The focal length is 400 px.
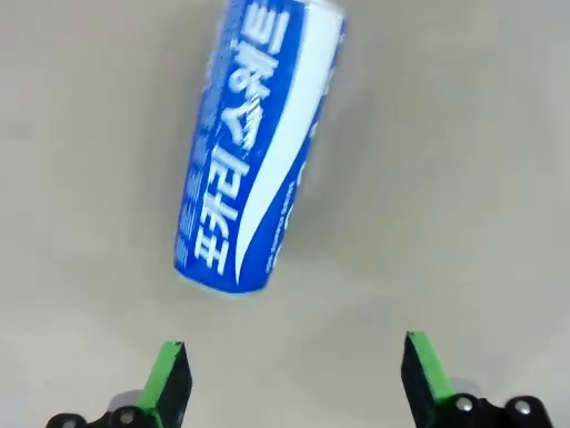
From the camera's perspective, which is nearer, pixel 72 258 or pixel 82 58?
pixel 82 58

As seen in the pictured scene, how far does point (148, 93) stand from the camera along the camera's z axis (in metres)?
0.20

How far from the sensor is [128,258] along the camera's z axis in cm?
23.7

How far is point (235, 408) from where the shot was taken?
278 millimetres

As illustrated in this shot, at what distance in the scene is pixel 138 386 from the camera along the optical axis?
279 mm

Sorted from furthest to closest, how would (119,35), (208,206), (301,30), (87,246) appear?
(87,246) → (119,35) → (208,206) → (301,30)

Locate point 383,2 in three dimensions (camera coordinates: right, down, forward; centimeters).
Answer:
(5.0, -10.5, 17.7)

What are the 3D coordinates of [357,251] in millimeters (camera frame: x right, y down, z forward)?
(41, 21, 224)

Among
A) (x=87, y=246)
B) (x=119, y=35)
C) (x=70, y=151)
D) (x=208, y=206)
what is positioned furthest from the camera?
(x=87, y=246)

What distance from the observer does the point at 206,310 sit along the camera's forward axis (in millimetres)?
246

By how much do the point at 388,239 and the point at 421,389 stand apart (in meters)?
0.12

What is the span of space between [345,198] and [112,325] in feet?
0.60

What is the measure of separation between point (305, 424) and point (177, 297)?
0.468 feet

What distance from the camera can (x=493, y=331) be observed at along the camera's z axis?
0.787 ft

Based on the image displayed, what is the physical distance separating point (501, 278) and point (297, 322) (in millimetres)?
134

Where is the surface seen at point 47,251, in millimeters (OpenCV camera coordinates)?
(-163, 26, 240)

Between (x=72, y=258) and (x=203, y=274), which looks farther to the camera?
(x=72, y=258)

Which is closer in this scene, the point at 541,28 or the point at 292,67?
the point at 292,67

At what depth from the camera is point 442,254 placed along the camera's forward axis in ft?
0.73

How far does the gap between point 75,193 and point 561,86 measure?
0.974 ft

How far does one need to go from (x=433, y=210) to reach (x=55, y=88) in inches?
9.04

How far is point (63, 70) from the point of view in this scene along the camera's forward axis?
197 mm

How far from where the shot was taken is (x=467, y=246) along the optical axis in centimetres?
21.9
